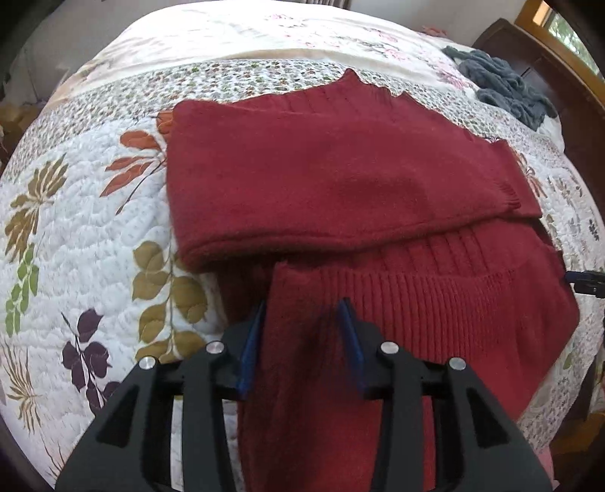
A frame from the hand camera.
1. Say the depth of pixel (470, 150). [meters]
0.253
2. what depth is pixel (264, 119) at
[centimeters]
18.5
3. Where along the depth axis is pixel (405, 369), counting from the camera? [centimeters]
6.3
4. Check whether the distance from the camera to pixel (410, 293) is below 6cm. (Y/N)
N
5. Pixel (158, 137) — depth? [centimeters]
17.3
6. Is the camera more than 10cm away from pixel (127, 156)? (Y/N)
Y
